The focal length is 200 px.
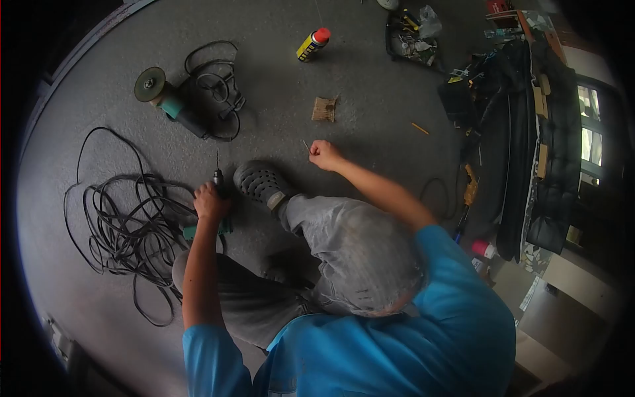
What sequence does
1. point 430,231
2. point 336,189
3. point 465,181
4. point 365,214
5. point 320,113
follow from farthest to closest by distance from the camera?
point 465,181, point 336,189, point 320,113, point 430,231, point 365,214

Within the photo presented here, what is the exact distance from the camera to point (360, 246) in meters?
0.211

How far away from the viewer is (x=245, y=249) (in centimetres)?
62.4

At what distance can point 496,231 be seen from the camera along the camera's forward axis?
1.362 metres

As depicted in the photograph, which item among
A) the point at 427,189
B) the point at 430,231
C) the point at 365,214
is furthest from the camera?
the point at 427,189

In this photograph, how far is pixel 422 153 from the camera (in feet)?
2.702

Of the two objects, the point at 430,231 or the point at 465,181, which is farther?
the point at 465,181

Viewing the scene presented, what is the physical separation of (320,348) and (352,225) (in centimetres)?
16.9

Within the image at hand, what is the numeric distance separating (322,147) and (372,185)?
19.0 cm

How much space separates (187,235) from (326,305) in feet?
1.471

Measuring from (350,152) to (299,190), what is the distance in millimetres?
221

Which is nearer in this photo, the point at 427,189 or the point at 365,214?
the point at 365,214

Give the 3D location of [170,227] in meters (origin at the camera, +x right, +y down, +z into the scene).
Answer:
(-0.482, 0.075, 0.479)

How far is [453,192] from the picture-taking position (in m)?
1.009

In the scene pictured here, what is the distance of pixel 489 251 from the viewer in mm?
1213

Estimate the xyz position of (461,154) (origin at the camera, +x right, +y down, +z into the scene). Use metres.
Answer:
(0.768, -0.276, 0.956)

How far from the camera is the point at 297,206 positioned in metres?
0.421

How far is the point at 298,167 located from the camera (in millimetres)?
616

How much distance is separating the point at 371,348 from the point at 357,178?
0.334m

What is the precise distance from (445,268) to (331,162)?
14.05 inches

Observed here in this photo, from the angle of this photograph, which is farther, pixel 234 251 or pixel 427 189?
pixel 427 189

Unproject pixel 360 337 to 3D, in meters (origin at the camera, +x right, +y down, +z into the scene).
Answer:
(0.041, 0.167, 0.209)

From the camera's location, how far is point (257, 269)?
0.655m
